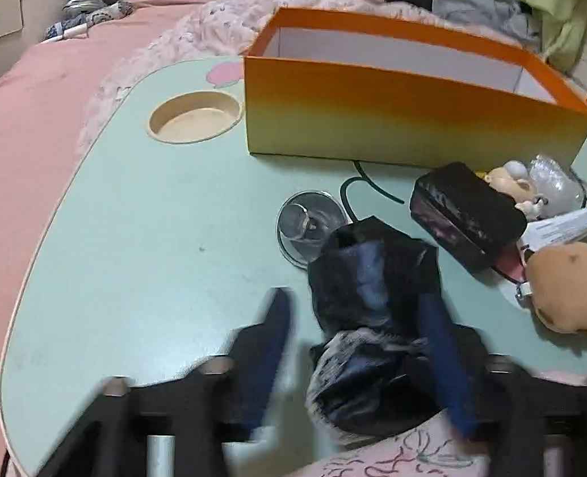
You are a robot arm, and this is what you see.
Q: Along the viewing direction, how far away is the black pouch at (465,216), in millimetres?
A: 154 mm.
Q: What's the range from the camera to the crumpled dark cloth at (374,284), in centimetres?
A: 12.1 cm.
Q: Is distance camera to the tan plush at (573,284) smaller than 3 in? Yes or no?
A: No.
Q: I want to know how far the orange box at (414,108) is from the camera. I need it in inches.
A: 7.2 in.
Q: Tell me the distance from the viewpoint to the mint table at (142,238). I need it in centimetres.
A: 17.8 cm.
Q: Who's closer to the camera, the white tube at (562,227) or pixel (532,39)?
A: The white tube at (562,227).
